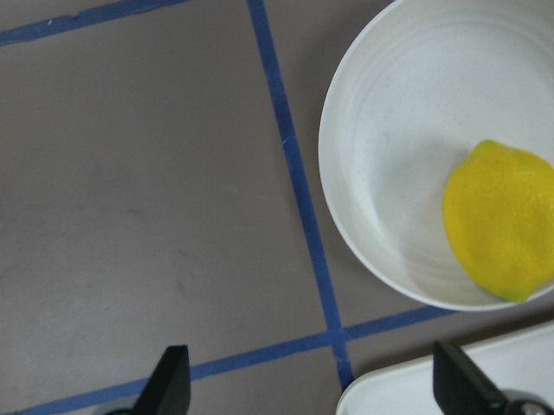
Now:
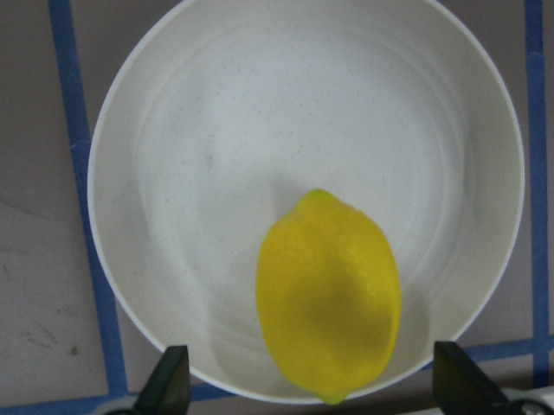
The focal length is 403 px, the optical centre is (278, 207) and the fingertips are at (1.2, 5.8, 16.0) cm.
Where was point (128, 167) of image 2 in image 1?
[334, 149]
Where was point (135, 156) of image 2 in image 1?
[336, 141]
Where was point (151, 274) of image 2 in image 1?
[358, 228]
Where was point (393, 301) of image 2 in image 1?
out of view
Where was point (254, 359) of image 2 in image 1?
[442, 284]
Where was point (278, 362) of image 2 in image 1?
[473, 276]
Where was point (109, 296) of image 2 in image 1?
[321, 253]
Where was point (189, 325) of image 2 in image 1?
[390, 263]
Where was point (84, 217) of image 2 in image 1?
[298, 194]
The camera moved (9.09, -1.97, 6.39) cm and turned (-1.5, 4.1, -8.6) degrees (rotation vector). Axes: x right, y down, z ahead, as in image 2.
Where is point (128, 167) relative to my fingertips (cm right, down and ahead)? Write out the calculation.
Same point in image 1: (334, 149)
Lens distortion: small
Corrected for the turn = (334, 149) rotated by (1.5, -4.1, 8.6) degrees = (314, 146)
Shift in x = 314 - 128 = 186 px
Pixels from centre = 314 - 278 = 36 px
Depth = (focal length * move right - pixels from centre * move ahead) / shift = (403 * 9.09 - 36 * 6.39) / 186 = (3663.27 - 230.04) / 186 = 3433.23 / 186 = 18.5 cm
Right of the camera = (x - centre x) * depth / focal length = (128 - 278) * 18.5 / 403 = -6.9 cm
Down from the camera = (y - centre y) * depth / focal length = (167 - 207) * 18.5 / 403 = -1.8 cm
Offset = (right, down, depth) - fingertips = (-6.9, -1.8, 18.5) - (1.2, 5.8, 16.0) = (-8.1, -7.6, 2.5) cm
Is that point where the fingertips would close? no
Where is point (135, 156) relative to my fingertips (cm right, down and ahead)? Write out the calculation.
Same point in image 1: (336, 141)
Lens distortion: small
Corrected for the turn = (336, 141) rotated by (1.5, -4.1, 8.6) degrees = (317, 138)
Shift in x = 317 - 135 = 182 px
Pixels from centre = 317 - 278 = 39 px
Depth = (focal length * move right - pixels from centre * move ahead) / shift = (403 * 9.09 - 39 * 6.39) / 182 = (3663.27 - 249.21) / 182 = 3414.06 / 182 = 18.8 cm
Right of the camera = (x - centre x) * depth / focal length = (135 - 278) * 18.8 / 403 = -6.7 cm
Down from the camera = (y - centre y) * depth / focal length = (156 - 207) * 18.8 / 403 = -2.4 cm
Offset = (right, down, depth) - fingertips = (-6.7, -2.4, 18.8) - (1.2, 5.8, 16.0) = (-7.9, -8.2, 2.8) cm
Is that point where the fingertips would close? no
